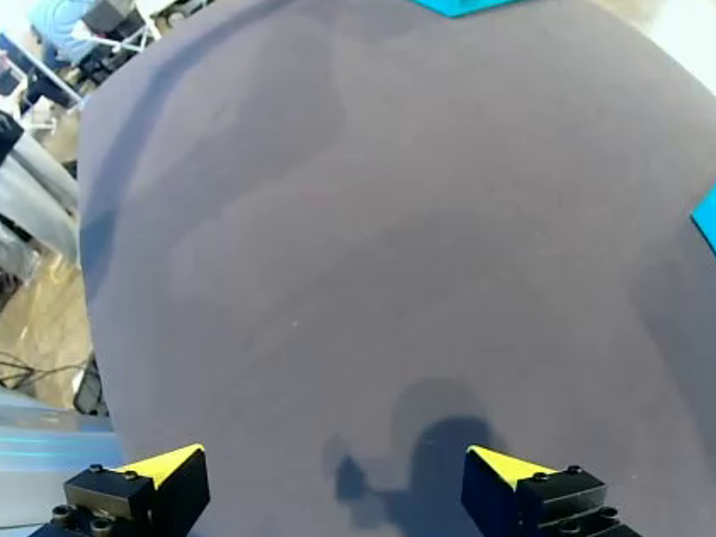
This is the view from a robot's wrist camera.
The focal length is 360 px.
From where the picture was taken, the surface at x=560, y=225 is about 28.0 centimetres away.
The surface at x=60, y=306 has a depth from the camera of 147.4 centimetres.
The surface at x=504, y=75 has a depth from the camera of 36.1 centimetres.
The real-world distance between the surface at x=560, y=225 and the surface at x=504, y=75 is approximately 21.0 centimetres.
